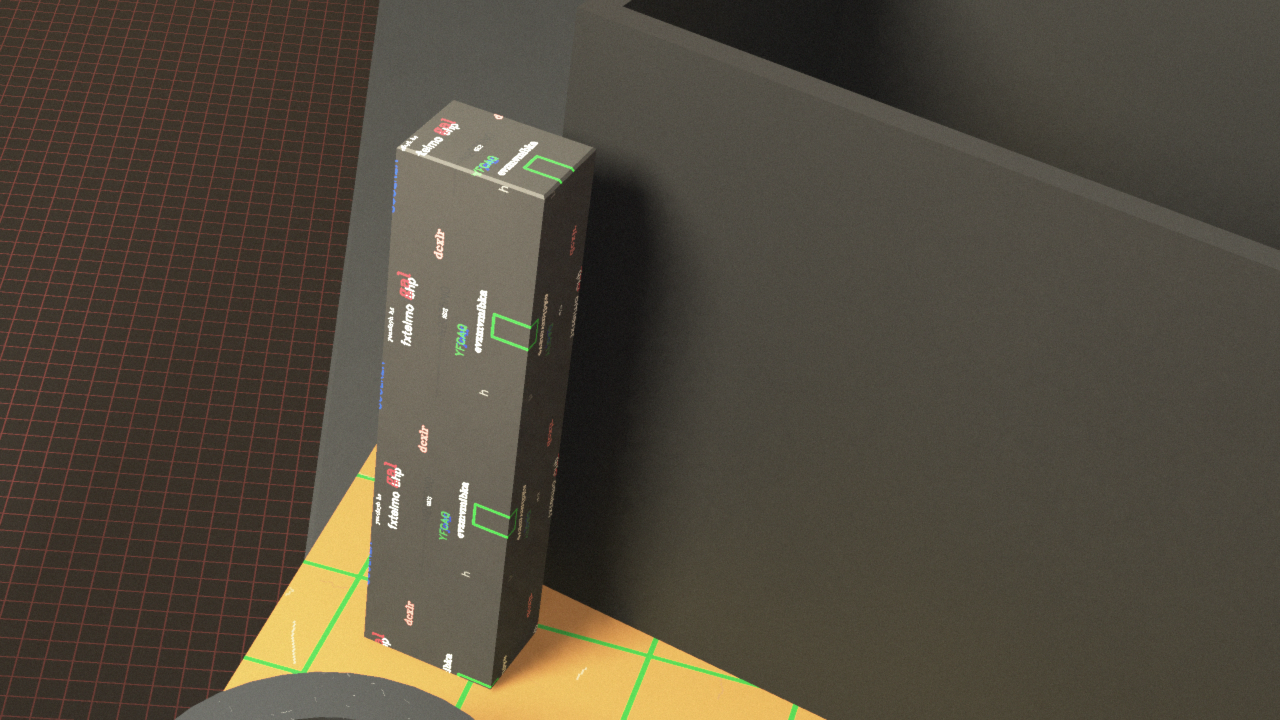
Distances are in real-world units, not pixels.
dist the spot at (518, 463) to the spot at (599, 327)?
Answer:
0.057 meters or so.
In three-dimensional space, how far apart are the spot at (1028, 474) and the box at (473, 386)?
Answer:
0.167 meters or so.
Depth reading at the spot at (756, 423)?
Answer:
Depth: 0.741 meters.
